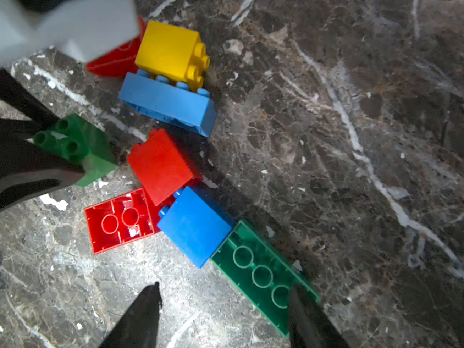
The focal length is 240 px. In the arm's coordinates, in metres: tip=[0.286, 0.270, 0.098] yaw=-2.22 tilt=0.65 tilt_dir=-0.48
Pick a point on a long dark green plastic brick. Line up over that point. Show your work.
Long dark green plastic brick: pixel (258, 273)
Going straight down, the gripper lands at: (232, 261)
Offset right in the image ~ 0.016 m
Offset up in the image ~ -0.007 m
Image right, in the arm's axes = (cos(yaw), sin(yaw)) = (cos(-2.22), sin(-2.22)) = (-0.605, -0.797)
Image up, in the arm's axes = (-sin(yaw), cos(yaw)) = (0.797, -0.605)
Move = offset right * image right + offset up * image up = 0.016 * (-0.605, -0.797) + (-0.007) * (0.797, -0.605) = (-0.015, -0.009) m
Goal = tip + move = (0.286, 0.270) + (-0.015, -0.009) = (0.271, 0.261) m
Distance to move = sqrt((-0.015)**2 + (-0.009)**2) = 0.017 m
Lined up before moving (within 0.02 m)? 0.017 < 0.02, so yes
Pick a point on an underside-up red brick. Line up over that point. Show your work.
Underside-up red brick: pixel (121, 223)
Going straight down, the gripper lands at: (232, 261)
Offset right in the image ~ -0.080 m
Offset up in the image ~ 0.021 m
Image right, in the arm's axes = (cos(yaw), sin(yaw)) = (cos(-2.22), sin(-2.22)) = (-0.605, -0.797)
Image up, in the arm's axes = (-sin(yaw), cos(yaw)) = (0.797, -0.605)
Move = offset right * image right + offset up * image up = -0.080 * (-0.605, -0.797) + 0.021 * (0.797, -0.605) = (0.065, 0.051) m
Goal = tip + move = (0.286, 0.270) + (0.065, 0.051) = (0.351, 0.321) m
Distance to move = sqrt(0.065**2 + 0.051**2) = 0.083 m
Lined up before moving (within 0.02 m)? 0.083 >= 0.02, so no
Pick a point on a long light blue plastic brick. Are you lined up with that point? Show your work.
Long light blue plastic brick: pixel (169, 104)
Going straight down, the gripper lands at: (232, 261)
Offset right in the image ~ -0.041 m
Offset up in the image ~ 0.096 m
Image right, in the arm's axes = (cos(yaw), sin(yaw)) = (cos(-2.22), sin(-2.22)) = (-0.605, -0.797)
Image up, in the arm's axes = (-sin(yaw), cos(yaw)) = (0.797, -0.605)
Move = offset right * image right + offset up * image up = -0.041 * (-0.605, -0.797) + 0.096 * (0.797, -0.605) = (0.101, -0.025) m
Goal = tip + move = (0.286, 0.270) + (0.101, -0.025) = (0.387, 0.245) m
Distance to move = sqrt(0.101**2 + (-0.025)**2) = 0.104 m
Lined up (within 0.02 m)? 0.104 >= 0.02, so no
